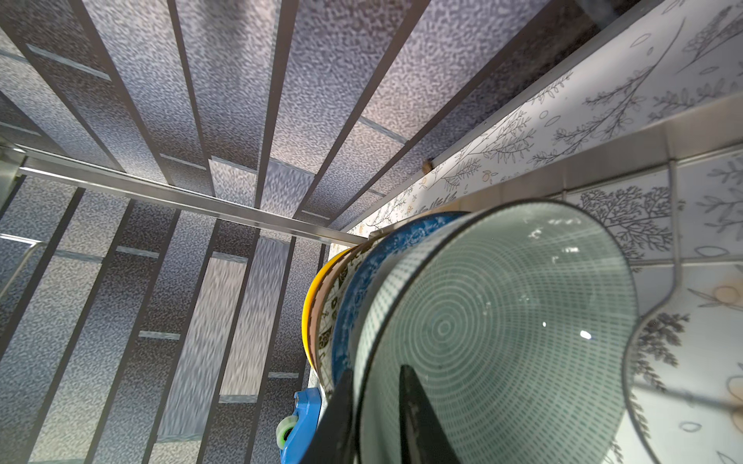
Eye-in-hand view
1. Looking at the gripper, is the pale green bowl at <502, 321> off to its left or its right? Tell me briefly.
Confirmed: right.
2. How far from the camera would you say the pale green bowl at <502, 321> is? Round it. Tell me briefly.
It's 12 cm away.
